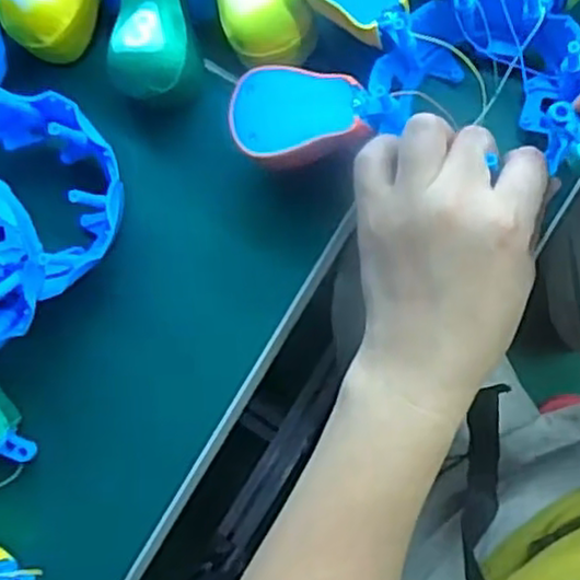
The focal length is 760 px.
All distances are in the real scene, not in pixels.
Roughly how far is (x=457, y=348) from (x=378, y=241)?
2.36 inches

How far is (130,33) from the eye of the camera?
0.410 m

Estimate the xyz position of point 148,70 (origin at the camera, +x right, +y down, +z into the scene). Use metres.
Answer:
(-0.072, -0.116, 0.415)

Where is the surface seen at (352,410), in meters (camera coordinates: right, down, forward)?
(0.030, 0.054, 0.339)

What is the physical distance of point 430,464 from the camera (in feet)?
1.097

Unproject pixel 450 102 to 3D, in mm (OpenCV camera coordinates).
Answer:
(88, -101, 401)

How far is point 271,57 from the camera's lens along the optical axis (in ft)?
1.321

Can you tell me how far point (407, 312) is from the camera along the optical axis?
332 millimetres

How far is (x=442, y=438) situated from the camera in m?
0.333

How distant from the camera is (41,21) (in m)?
0.431

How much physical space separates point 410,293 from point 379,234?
31 mm

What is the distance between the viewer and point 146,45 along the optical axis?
1.349ft

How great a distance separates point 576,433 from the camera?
52.5cm

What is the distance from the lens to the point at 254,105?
0.381 m
